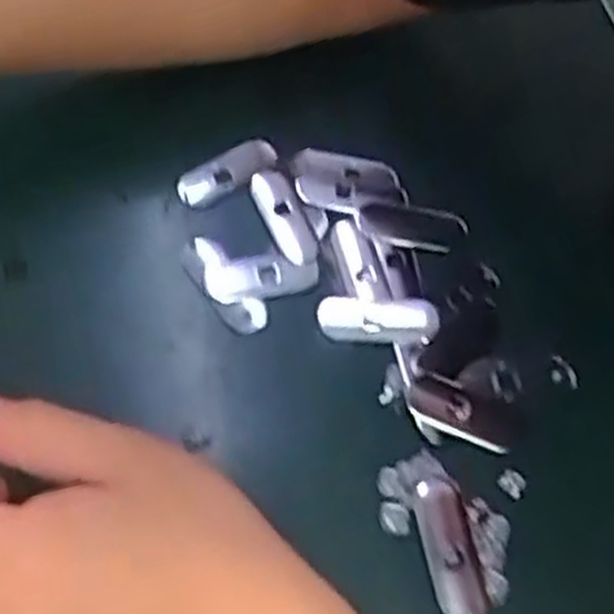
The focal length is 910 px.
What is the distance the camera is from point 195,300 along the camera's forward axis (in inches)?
15.41

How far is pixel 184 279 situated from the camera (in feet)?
1.300

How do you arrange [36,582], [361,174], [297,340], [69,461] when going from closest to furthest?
[36,582]
[69,461]
[297,340]
[361,174]

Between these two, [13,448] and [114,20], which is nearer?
[13,448]

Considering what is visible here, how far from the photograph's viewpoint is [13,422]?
31.1cm

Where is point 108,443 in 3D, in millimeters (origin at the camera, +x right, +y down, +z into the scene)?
(-67, 45, 308)

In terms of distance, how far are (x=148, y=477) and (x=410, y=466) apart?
113 mm

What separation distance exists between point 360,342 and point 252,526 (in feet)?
0.373

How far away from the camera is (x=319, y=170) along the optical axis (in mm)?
424

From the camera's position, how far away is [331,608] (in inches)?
11.63

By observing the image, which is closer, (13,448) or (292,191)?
(13,448)

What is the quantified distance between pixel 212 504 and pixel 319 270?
5.28 inches

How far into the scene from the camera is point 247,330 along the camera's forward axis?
38.9cm

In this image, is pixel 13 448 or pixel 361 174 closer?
pixel 13 448

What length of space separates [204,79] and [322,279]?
0.131m

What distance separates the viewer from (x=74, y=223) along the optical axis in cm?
42.3

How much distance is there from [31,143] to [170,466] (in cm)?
22.6

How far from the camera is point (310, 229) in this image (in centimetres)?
40.7

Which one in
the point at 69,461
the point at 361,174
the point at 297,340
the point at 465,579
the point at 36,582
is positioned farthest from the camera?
the point at 361,174

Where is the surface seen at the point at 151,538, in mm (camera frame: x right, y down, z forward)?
(-48, 70, 283)

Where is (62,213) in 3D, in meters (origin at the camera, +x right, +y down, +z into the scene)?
(-0.118, -0.045, 0.431)

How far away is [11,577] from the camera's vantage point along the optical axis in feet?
0.896

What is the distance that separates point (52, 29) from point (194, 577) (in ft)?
0.734
